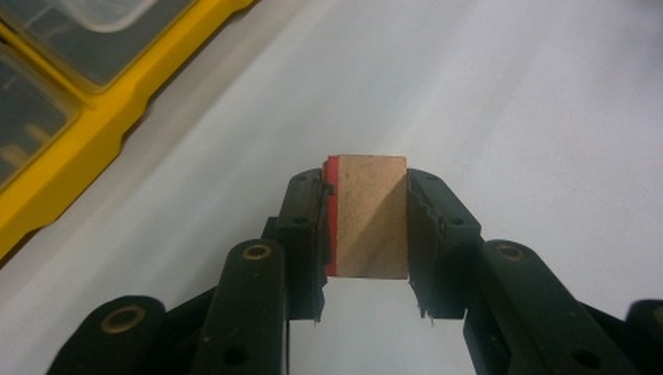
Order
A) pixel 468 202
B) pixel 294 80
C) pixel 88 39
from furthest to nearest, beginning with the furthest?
pixel 294 80 > pixel 468 202 > pixel 88 39

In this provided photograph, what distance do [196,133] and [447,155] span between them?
5.75 inches

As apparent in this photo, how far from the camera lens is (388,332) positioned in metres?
0.165

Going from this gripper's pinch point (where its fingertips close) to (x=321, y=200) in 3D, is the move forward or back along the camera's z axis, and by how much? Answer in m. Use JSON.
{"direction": "back", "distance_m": 0.029}

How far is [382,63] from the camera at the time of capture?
214mm

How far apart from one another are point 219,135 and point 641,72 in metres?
0.267

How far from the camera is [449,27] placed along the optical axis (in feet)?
0.734

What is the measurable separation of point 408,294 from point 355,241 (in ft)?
0.318

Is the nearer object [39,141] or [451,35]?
[39,141]

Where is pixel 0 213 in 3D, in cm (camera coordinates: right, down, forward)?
(-15.1, 1.2, 15.4)

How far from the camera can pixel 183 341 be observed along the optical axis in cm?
6.0

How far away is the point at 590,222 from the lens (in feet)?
0.603

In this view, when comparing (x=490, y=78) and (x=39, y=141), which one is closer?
(x=39, y=141)

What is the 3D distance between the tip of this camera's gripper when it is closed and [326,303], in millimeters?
76

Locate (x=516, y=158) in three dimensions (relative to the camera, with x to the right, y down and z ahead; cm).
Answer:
(10.7, -1.7, 19.5)

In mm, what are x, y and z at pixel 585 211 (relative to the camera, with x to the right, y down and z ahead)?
(140, 13, 186)

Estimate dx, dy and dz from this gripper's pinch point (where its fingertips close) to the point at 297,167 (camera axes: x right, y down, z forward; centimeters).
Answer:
(-2.9, -1.9, 7.8)

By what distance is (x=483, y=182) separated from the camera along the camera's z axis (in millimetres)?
190

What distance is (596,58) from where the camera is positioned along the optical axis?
0.218 m

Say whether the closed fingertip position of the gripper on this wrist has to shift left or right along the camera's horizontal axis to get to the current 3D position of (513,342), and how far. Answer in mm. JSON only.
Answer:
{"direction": "right", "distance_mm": 18}

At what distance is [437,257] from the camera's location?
0.223 ft

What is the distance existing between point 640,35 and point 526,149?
124mm

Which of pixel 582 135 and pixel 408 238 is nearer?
pixel 408 238

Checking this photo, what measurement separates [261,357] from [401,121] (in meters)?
0.175

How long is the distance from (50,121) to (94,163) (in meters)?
0.029

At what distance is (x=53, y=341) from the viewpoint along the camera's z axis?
0.529ft

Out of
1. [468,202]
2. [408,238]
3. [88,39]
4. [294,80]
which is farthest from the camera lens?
[294,80]
